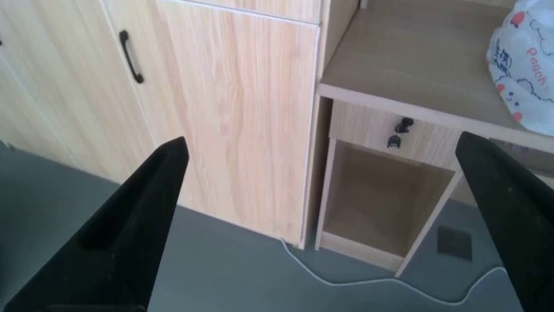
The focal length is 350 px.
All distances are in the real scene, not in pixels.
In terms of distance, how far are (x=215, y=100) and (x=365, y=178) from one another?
59.9 centimetres

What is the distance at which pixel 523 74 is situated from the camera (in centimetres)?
54.1

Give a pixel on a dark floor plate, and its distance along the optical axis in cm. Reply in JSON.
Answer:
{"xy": [454, 244], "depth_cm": 105.6}

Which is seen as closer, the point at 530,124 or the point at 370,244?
the point at 530,124

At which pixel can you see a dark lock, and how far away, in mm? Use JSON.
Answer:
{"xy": [402, 129], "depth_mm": 603}

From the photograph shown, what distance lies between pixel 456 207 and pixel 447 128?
0.67m

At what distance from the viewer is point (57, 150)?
1.17 meters

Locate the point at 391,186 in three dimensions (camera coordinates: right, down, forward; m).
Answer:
(0.368, 0.099, 1.090)

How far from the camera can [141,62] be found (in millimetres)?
725

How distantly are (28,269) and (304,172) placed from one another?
93.0cm

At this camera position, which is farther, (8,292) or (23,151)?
(23,151)

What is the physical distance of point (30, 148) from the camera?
124.3cm

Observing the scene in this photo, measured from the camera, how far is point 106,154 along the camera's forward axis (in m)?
1.06

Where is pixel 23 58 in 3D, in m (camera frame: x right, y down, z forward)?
(-0.626, -0.241, 0.872)

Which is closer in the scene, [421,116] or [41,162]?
[421,116]

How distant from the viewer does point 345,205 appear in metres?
1.05

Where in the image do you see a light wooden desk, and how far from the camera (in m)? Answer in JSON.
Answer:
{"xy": [415, 50], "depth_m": 0.670}

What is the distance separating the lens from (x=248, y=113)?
28.05 inches

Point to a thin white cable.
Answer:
(372, 281)

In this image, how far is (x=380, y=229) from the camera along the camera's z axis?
39.29 inches

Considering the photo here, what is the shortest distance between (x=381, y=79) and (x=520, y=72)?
22.0 cm
